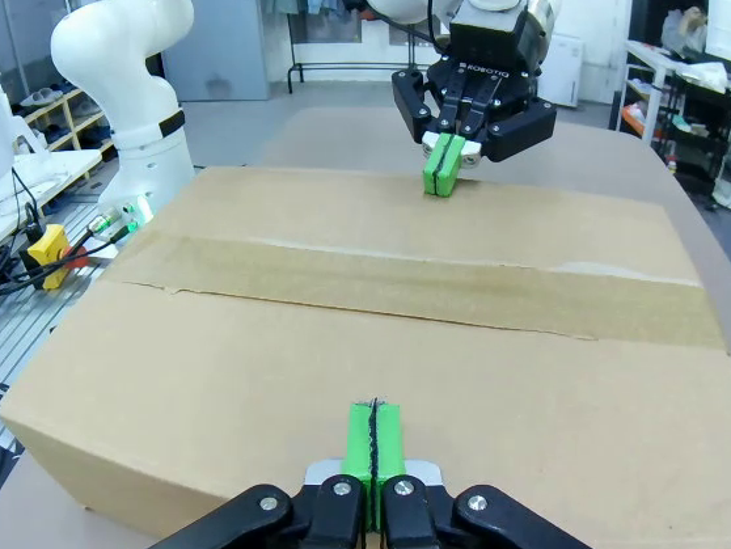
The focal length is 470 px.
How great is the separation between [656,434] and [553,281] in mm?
91

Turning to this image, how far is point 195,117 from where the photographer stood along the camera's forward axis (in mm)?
3387

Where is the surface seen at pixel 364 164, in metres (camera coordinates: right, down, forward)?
(0.000, -0.138, 0.589)

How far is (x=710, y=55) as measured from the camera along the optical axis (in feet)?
6.99

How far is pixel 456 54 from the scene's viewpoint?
0.34 meters

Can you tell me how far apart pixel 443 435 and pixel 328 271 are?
0.338ft

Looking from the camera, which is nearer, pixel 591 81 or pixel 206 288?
pixel 206 288

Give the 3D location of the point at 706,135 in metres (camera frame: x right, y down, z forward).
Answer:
(1.879, -0.789, 2.070)

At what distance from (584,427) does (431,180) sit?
186 millimetres

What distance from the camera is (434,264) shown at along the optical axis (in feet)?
0.75

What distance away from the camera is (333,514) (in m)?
0.09

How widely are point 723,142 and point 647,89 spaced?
62.2 cm

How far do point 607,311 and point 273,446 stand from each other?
15.5 centimetres

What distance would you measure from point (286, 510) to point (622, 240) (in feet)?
0.77

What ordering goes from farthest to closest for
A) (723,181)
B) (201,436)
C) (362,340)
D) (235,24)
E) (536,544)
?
(235,24) → (723,181) → (362,340) → (201,436) → (536,544)

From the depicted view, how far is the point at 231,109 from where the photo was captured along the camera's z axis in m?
3.50

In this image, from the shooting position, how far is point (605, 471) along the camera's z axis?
137 mm

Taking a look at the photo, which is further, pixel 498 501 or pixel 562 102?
pixel 562 102

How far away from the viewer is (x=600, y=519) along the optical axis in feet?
0.41

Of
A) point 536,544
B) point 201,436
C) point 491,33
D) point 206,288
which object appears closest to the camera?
point 536,544

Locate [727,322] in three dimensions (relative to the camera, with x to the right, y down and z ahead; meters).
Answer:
(0.330, 0.039, 0.343)

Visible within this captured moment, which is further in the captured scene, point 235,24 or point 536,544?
point 235,24

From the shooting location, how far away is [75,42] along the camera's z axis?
451mm
